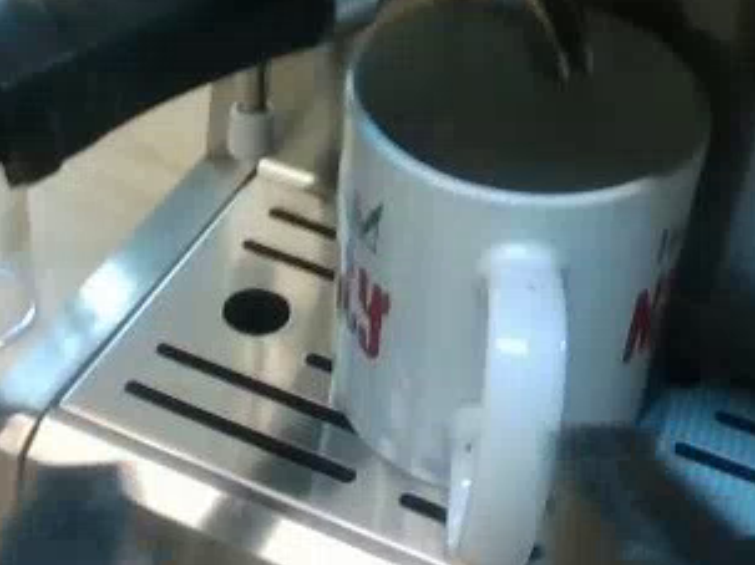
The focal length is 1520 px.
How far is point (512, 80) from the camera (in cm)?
33.4
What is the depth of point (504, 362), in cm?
29.4
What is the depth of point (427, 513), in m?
0.362
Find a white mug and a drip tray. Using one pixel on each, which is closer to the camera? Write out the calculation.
White mug: at (514, 195), depth ≈ 30.9 cm
Drip tray: at (300, 548), depth ≈ 35.6 cm
Comparison: 30.9 < 35.6
Closer: white mug
